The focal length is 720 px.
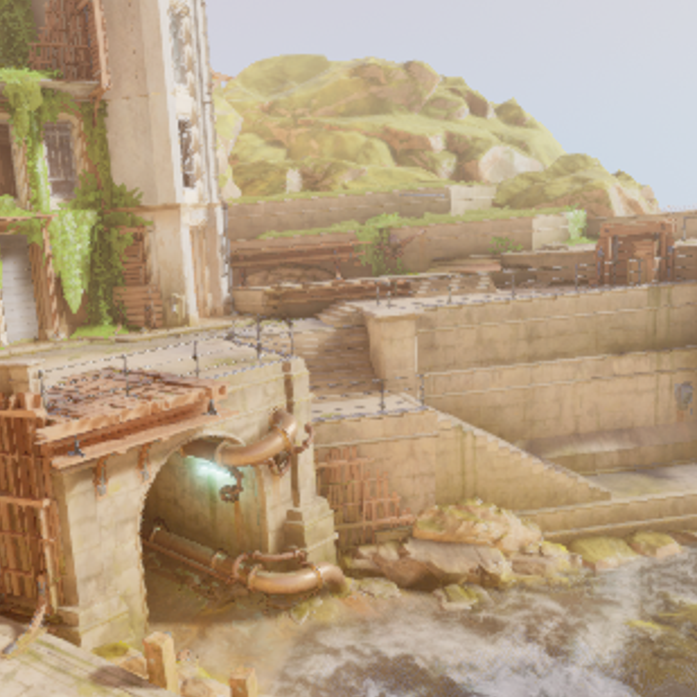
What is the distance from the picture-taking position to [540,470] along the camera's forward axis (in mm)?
22473

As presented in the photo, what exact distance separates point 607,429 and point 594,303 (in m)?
4.25

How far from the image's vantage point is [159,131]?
83.4 ft

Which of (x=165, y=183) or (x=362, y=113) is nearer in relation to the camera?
(x=165, y=183)

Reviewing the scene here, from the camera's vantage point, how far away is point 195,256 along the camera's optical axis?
28.5 meters

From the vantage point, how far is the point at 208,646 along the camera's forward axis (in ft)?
56.8

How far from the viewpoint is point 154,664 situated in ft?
42.3

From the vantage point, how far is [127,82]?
2525cm

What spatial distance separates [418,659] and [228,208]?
2021 centimetres

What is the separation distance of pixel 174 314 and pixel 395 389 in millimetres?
8691

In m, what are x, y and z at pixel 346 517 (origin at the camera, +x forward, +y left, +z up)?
(20.88, 0.19, -4.85)

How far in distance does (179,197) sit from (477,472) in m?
14.1

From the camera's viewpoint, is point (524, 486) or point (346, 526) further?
point (524, 486)

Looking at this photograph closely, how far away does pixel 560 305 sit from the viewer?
989 inches

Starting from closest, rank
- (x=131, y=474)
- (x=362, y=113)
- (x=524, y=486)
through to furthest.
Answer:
(x=131, y=474) → (x=524, y=486) → (x=362, y=113)

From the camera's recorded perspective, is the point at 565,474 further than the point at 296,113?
No

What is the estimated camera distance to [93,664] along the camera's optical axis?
1316 centimetres

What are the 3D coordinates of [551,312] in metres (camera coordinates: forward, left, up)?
(25.06, -6.25, 1.13)

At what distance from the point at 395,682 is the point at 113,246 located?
17.6 meters

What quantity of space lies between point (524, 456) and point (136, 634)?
12.2 metres

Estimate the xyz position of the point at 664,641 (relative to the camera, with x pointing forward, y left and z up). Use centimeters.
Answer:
(1897, -734, -708)

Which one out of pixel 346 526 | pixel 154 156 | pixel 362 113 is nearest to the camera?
pixel 346 526

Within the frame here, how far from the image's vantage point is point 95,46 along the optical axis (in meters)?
24.5
